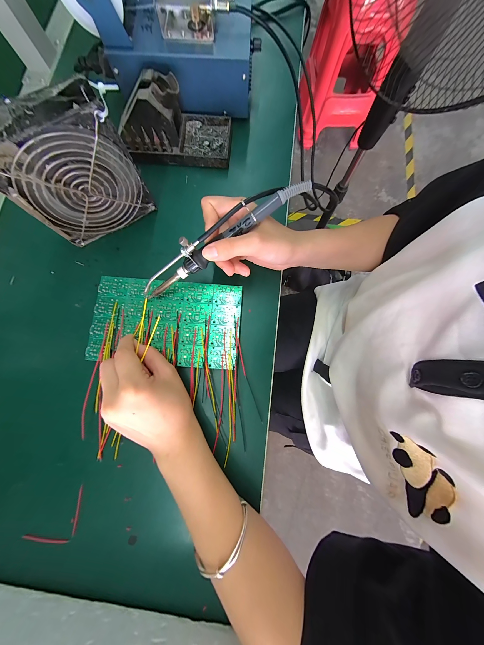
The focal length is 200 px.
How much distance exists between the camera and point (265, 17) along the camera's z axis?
13.41 inches

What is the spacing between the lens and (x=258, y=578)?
164 millimetres

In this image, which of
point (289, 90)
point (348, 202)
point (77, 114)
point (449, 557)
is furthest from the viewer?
point (348, 202)

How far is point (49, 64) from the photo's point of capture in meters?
0.34

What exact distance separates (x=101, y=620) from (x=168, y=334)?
270mm

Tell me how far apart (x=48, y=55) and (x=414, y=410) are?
0.71 meters

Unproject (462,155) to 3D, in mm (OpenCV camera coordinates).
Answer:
(1349, -1019, 1252)

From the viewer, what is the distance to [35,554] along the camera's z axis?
0.722ft

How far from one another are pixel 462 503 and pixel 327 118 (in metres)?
1.55

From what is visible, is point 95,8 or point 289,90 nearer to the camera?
point 95,8

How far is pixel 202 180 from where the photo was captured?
29.9 cm

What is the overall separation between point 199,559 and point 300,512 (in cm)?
102.7

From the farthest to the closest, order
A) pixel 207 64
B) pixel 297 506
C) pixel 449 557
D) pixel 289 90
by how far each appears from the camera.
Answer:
pixel 297 506 → pixel 289 90 → pixel 207 64 → pixel 449 557

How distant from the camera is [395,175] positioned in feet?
4.10

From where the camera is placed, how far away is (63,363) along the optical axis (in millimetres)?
378

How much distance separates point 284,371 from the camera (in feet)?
1.28

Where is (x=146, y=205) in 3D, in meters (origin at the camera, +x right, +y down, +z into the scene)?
(-0.128, -0.158, 0.275)

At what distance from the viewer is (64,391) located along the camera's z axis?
360 millimetres

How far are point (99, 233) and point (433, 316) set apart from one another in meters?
0.39

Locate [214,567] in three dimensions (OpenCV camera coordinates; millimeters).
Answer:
(-23, 207, 173)

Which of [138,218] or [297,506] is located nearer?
[138,218]

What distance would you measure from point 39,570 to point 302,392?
38.6 cm

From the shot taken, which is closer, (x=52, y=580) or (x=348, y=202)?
(x=52, y=580)
